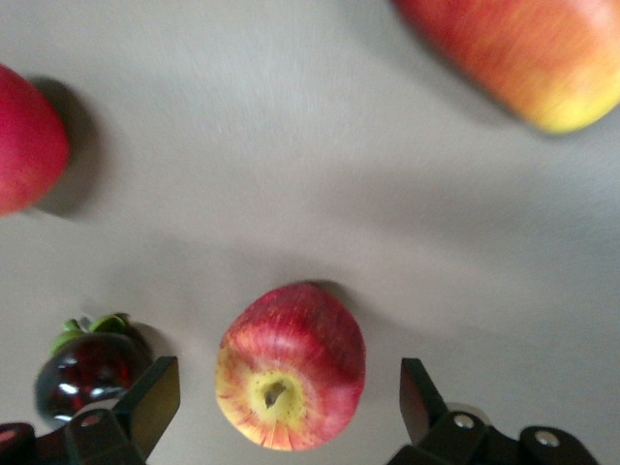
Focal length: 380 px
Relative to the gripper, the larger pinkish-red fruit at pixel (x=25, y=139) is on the left.
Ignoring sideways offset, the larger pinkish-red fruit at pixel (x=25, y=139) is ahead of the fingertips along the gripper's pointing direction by 2.1 cm.
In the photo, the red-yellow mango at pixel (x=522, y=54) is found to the right of the gripper.
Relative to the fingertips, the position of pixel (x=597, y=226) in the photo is higher.
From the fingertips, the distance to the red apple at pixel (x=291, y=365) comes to 1.7 cm.
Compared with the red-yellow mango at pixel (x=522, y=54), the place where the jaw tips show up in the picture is lower.
